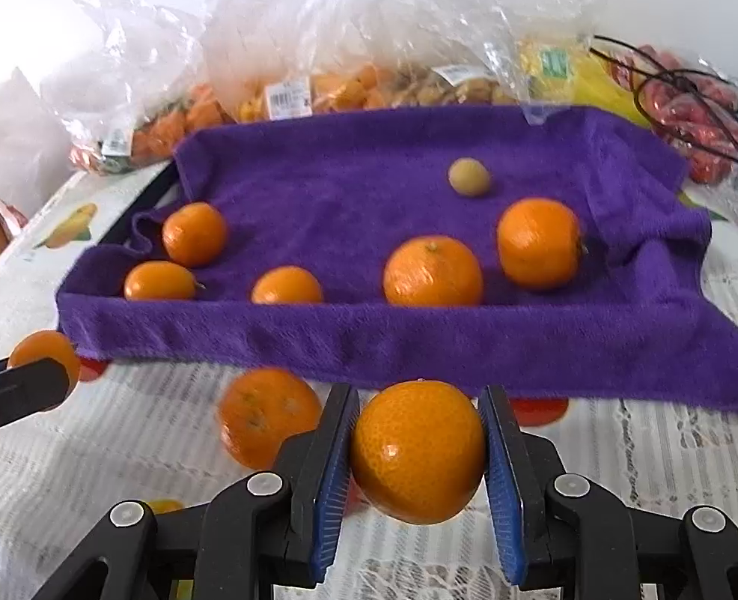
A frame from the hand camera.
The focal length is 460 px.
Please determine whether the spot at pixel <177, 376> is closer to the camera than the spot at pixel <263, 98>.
Yes.
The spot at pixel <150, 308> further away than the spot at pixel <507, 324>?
Yes.
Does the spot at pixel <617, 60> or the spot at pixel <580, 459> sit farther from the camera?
The spot at pixel <617, 60> is further away.
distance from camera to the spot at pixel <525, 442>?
The camera is 9.1 cm from the spot at pixel <525, 442>.
